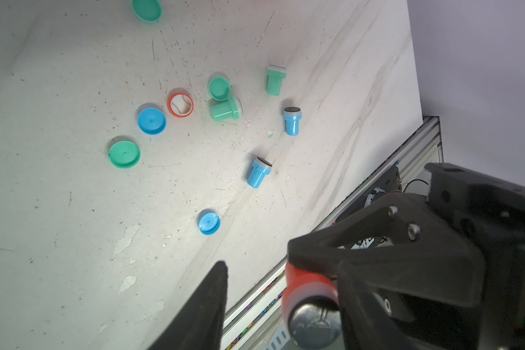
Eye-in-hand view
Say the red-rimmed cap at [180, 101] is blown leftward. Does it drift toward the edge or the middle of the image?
the edge
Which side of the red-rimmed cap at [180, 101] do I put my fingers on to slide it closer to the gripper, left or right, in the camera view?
left
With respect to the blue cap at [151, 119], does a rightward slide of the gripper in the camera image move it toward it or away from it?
away from it
